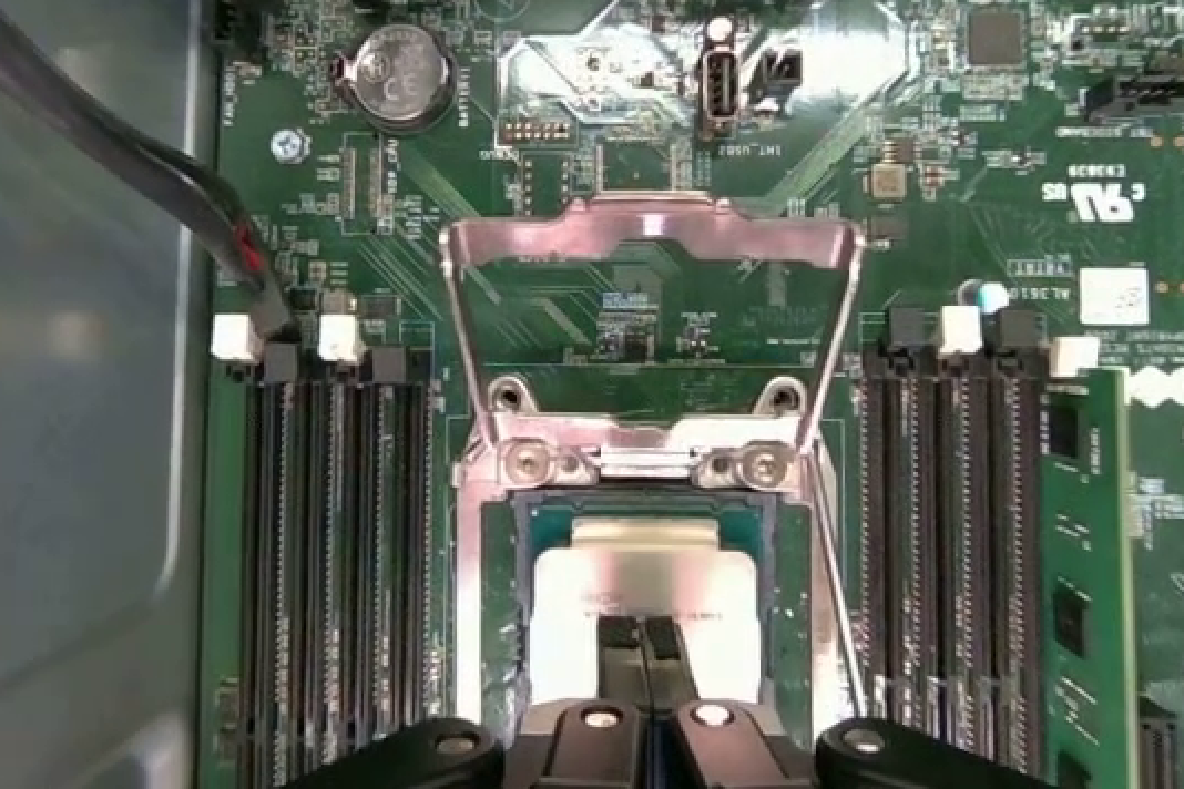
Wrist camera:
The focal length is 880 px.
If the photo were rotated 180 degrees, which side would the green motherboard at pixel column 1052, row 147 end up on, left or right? left
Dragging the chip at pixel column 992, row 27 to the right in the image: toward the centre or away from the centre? away from the centre
